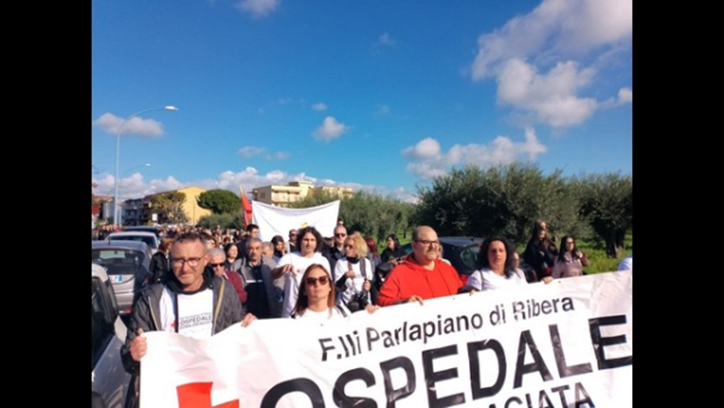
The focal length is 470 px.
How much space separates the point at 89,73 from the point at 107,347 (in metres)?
1.83

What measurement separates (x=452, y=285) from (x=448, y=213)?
1952 centimetres

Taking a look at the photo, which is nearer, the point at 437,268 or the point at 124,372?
the point at 124,372

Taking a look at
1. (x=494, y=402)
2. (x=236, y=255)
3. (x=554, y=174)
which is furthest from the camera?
(x=554, y=174)

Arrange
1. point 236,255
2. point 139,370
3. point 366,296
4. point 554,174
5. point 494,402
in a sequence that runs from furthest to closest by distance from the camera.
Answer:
point 554,174
point 236,255
point 366,296
point 494,402
point 139,370

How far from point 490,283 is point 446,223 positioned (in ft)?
63.1

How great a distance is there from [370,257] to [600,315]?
13.2 feet

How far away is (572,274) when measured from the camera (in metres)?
7.20

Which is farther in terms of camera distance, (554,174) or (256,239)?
(554,174)

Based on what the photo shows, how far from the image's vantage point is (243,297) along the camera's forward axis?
470cm

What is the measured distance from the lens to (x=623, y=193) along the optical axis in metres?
22.2

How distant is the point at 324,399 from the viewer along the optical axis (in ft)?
9.84

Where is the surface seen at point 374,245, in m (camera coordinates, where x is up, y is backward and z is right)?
(-0.84, -9.46, 0.26)

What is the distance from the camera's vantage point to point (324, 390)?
3.01 meters

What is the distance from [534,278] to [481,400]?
13.4 feet

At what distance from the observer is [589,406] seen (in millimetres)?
3498

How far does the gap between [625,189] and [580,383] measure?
21.7 metres

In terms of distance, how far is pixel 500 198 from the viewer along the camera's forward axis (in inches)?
827

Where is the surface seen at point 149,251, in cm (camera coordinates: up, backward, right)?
(-104, -1032, -467)

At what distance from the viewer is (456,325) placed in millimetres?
3430

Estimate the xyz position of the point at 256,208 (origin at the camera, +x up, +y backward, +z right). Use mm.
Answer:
(-97, -10719, -2409)

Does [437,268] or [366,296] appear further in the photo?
[366,296]

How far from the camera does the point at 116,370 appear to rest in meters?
3.01
